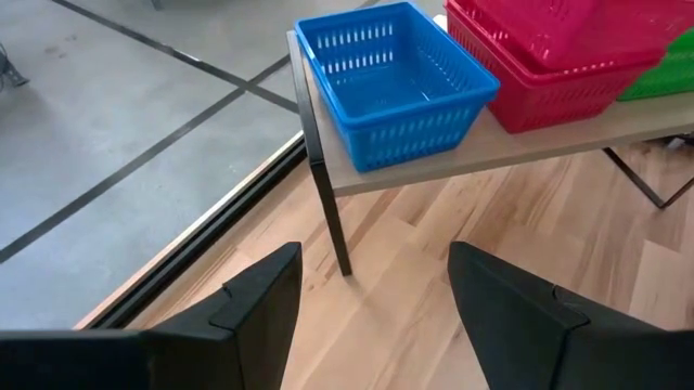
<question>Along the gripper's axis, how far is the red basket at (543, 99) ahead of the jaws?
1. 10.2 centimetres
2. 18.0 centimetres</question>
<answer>2</answer>
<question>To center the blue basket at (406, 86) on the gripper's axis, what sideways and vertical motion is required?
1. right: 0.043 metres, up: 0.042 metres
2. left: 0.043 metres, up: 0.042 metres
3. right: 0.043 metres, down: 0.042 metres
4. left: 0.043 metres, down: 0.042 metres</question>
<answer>1</answer>
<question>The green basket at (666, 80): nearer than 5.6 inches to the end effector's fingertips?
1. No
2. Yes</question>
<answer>1</answer>
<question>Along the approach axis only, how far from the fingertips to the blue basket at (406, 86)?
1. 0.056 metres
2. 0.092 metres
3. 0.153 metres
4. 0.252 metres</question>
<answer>4</answer>
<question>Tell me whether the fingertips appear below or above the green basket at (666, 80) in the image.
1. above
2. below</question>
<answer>2</answer>
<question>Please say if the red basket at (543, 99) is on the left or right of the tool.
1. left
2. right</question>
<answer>2</answer>
